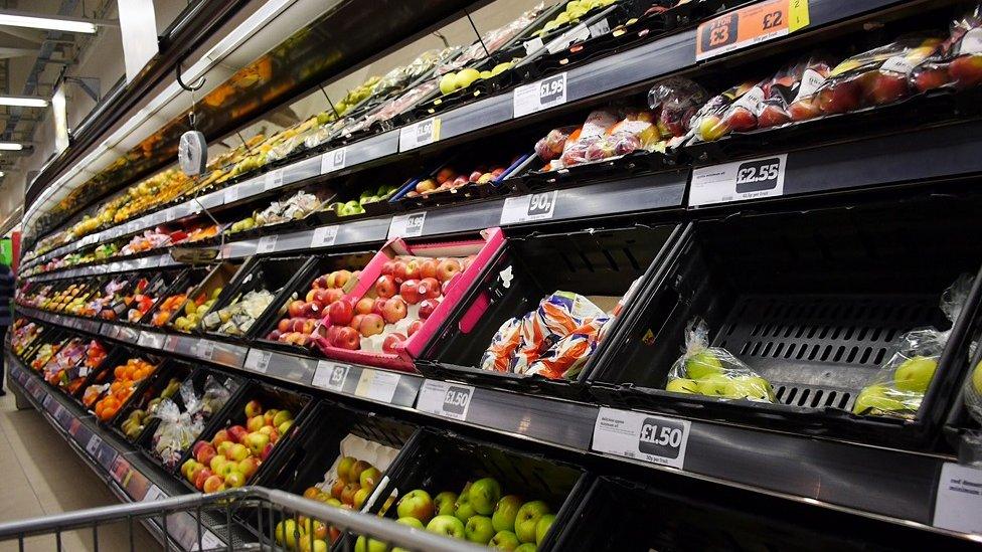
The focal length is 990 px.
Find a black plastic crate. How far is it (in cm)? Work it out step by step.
Pixel: (534, 283)
Endpoints: (422, 371), (671, 224)
Span in pixels = √((671 - 422)² + (371 - 224)²) = 289 px
True span ≈ 48.3 cm
Distance = focal length · true span / span in pixels = 990 · 48.3 / 289 = 165.5 cm
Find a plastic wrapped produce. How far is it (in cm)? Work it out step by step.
Pixel: (912, 363)
Endpoints: (874, 414), (971, 280)
Span in pixels = √((971 - 874)² + (414 - 280)²) = 165 px
True span ≈ 17.9 cm
Distance = focal length · true span / span in pixels = 990 · 17.9 / 165 = 107.4 cm
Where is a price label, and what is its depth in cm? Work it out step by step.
Pixel: (641, 436)
Endpoints: (594, 427), (685, 445)
Span in pixels = √((685 - 594)² + (445 - 427)²) = 93 px
True span ≈ 10.9 cm
Distance = focal length · true span / span in pixels = 990 · 10.9 / 93 = 116.0 cm
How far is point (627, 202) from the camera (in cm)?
144.8
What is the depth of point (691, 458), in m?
1.100
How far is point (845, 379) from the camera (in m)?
1.243
